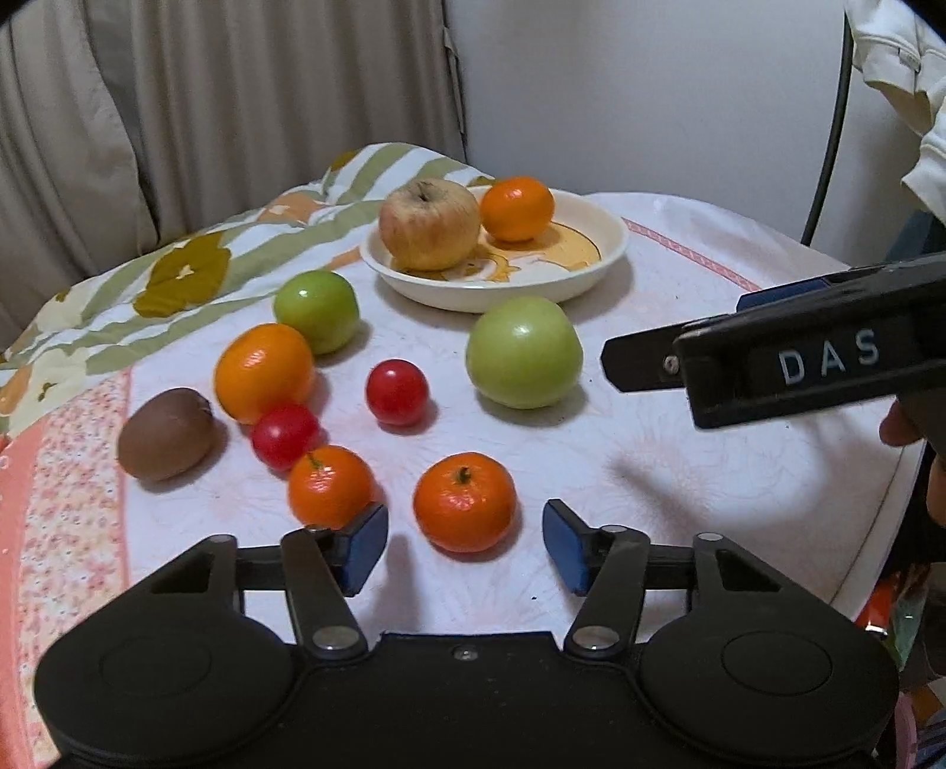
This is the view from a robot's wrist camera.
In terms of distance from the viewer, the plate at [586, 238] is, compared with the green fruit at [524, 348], farther.
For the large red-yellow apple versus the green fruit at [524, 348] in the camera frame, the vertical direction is up.
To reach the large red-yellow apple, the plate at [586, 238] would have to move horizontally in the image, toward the left.
